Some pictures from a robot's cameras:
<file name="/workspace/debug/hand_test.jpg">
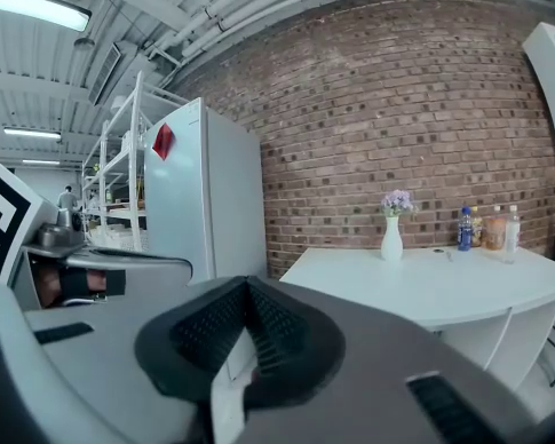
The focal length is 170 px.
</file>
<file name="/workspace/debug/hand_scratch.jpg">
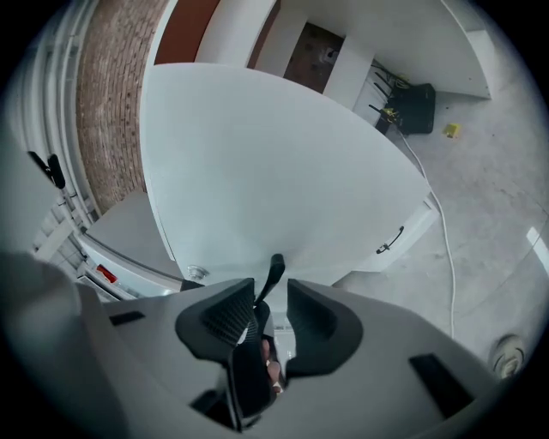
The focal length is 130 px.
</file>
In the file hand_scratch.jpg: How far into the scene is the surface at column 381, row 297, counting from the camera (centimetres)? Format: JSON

{"value_cm": 37.2}

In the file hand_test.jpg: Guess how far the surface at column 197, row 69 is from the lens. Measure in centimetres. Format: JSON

{"value_cm": 130.7}

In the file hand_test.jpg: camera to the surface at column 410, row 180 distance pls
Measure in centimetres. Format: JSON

{"value_cm": 82.7}

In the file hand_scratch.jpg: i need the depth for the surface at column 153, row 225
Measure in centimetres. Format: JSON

{"value_cm": 56.4}

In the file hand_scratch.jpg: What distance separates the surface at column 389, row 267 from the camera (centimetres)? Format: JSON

{"value_cm": 40.6}

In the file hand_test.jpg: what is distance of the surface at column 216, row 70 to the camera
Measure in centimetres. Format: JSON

{"value_cm": 120.7}

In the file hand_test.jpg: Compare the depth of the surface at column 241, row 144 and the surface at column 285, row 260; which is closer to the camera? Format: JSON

{"value": "surface at column 241, row 144"}

